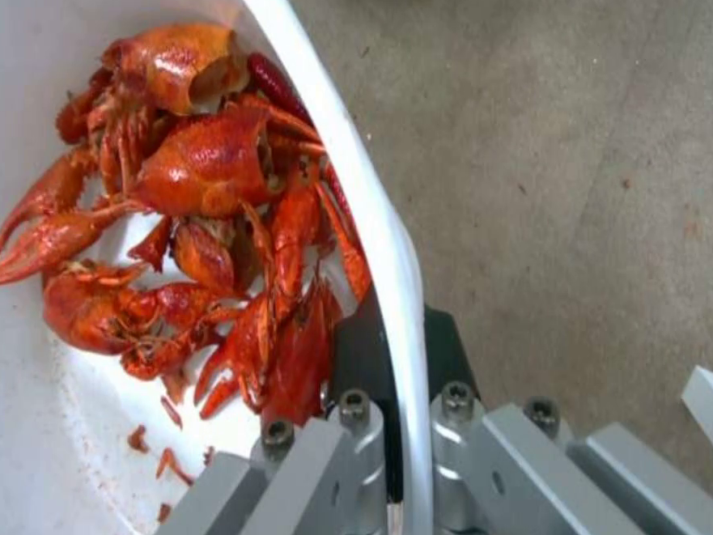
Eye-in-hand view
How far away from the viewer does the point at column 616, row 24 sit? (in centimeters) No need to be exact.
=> 64 centimeters
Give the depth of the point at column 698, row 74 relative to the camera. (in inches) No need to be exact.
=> 24 inches
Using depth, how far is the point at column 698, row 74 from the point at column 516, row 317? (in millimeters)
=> 393 millimeters
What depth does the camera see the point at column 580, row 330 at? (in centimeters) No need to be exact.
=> 69 centimeters
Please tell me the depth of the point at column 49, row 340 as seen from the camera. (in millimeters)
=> 199 millimeters
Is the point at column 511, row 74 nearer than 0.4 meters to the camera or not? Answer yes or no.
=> no
